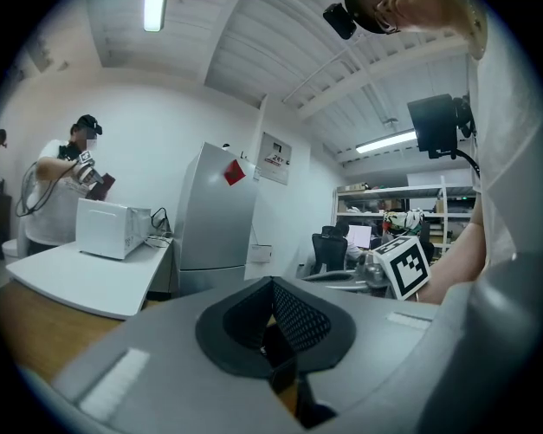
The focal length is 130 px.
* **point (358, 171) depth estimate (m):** 2.84
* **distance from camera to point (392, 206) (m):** 1.89
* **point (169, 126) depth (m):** 1.06
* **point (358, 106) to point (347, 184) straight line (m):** 2.12
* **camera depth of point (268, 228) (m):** 1.54
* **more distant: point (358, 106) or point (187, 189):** point (358, 106)
